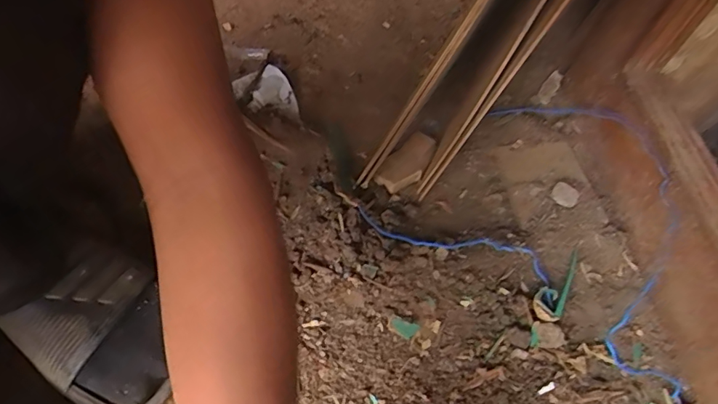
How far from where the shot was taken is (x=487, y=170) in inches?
21.00

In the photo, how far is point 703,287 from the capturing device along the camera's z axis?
15.41 inches

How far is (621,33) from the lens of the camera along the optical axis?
1.890ft

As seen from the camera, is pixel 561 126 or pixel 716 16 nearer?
pixel 716 16

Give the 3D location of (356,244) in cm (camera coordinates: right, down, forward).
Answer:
(-0.2, 4.0, 45.7)

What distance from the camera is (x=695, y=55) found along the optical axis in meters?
0.509

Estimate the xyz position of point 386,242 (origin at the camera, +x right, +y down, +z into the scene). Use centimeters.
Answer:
(2.5, 3.7, 44.9)

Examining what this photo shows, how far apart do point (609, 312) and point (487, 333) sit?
116mm

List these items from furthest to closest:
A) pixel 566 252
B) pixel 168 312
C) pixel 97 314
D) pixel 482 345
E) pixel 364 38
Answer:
pixel 364 38, pixel 566 252, pixel 482 345, pixel 97 314, pixel 168 312

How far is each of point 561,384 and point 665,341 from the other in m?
0.107

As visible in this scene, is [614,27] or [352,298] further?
[614,27]

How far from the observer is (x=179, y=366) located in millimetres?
227

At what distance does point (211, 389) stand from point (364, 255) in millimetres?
247

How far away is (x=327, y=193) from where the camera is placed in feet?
1.634

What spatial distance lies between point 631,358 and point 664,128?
0.200m

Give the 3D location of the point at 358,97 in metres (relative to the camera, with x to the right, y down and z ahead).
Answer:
(0.000, -0.131, 0.610)

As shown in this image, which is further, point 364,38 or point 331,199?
point 364,38

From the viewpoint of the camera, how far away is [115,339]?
37.2 centimetres

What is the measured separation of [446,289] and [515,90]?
0.352 metres

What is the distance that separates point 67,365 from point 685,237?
19.78 inches

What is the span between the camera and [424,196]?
49.9 cm

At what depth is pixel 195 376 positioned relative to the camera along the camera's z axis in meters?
0.218

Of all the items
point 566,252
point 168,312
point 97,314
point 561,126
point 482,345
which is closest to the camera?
point 168,312
